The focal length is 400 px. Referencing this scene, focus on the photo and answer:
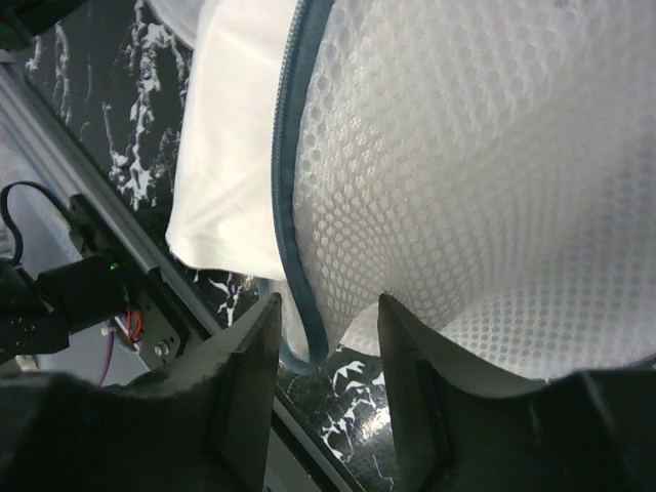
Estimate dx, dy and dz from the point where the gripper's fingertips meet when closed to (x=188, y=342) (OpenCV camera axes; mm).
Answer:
(-129, 65, 214)

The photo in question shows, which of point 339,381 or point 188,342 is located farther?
point 188,342

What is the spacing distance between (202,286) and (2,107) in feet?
1.25

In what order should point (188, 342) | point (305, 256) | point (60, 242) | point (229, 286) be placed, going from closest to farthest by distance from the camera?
point (305, 256) < point (229, 286) < point (188, 342) < point (60, 242)

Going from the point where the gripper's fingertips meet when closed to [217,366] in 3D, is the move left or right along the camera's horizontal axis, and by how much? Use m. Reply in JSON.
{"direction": "left", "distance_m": 0.021}

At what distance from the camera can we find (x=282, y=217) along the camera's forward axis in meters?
0.12

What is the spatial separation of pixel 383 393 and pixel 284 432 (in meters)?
0.12

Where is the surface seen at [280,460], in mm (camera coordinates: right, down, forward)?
(-43, 173, 329)

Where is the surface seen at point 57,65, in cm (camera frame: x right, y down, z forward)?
(-25.1, -17.0, 36.3)

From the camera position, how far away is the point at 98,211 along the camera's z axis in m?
0.40

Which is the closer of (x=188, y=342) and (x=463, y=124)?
(x=463, y=124)

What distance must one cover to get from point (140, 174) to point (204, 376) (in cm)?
30.3

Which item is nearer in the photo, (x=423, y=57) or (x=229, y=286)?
(x=423, y=57)

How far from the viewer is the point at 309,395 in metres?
0.28

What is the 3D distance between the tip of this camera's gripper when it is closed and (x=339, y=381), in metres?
0.13

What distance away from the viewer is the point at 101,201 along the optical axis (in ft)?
1.29

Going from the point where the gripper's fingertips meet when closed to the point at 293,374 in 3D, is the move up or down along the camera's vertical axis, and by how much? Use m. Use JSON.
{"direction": "down", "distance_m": 0.069}

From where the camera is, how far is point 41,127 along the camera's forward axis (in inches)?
16.77

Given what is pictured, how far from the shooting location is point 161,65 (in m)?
0.27

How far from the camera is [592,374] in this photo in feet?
0.11

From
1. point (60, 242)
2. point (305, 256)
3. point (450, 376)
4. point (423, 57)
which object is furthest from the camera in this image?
point (60, 242)

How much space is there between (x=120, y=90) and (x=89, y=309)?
0.19 metres

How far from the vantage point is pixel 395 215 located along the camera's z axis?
127mm

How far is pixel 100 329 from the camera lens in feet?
1.60

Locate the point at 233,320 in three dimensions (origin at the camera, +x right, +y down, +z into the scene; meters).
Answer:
(-0.077, 0.054, 0.312)

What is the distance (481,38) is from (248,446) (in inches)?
4.68

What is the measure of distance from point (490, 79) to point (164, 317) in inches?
13.01
